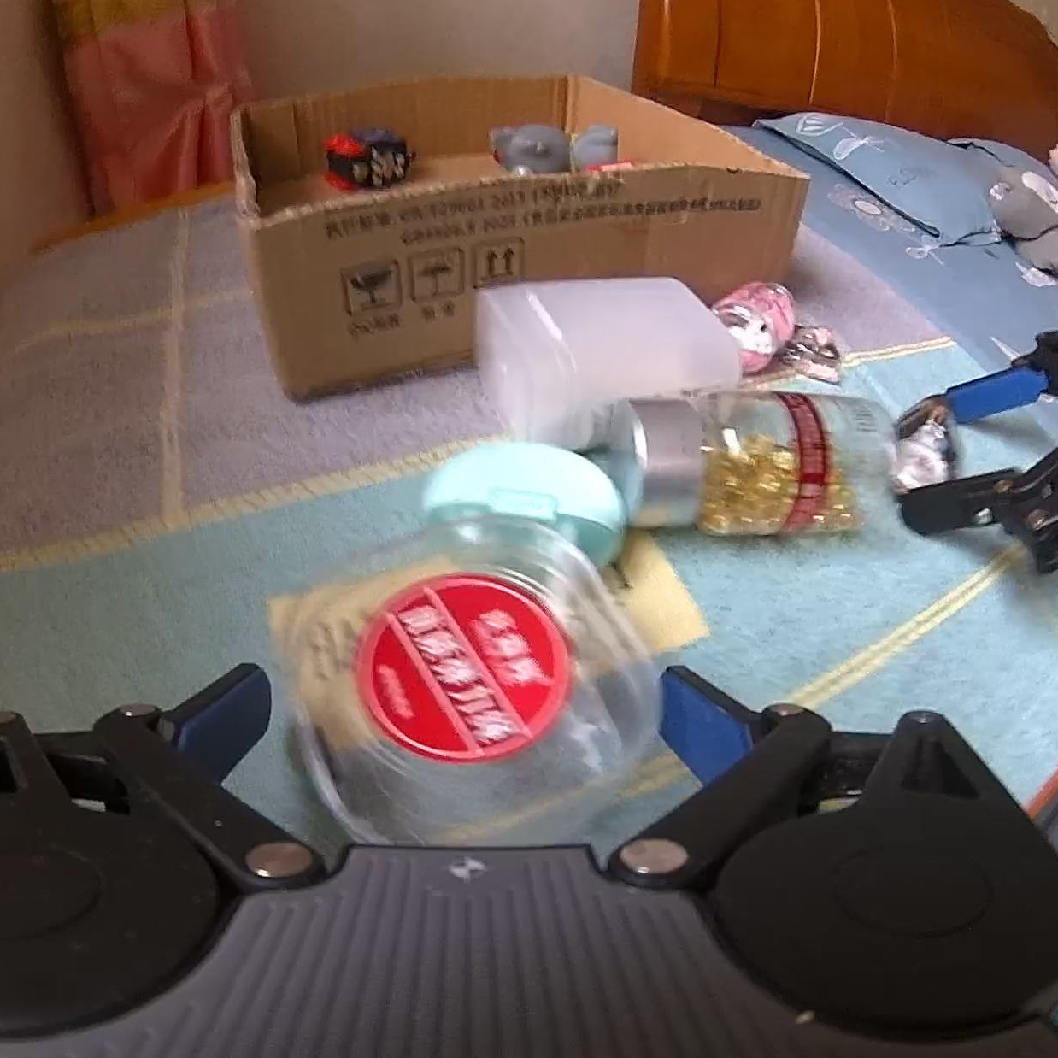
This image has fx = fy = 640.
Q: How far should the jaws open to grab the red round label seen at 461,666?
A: The red round label seen at 461,666: about 4.3 cm.
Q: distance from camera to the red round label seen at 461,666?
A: Maybe 12.8 cm.
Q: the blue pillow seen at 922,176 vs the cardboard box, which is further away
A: The blue pillow is deeper.
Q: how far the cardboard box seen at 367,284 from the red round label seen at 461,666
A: I'd say 14.2 cm.
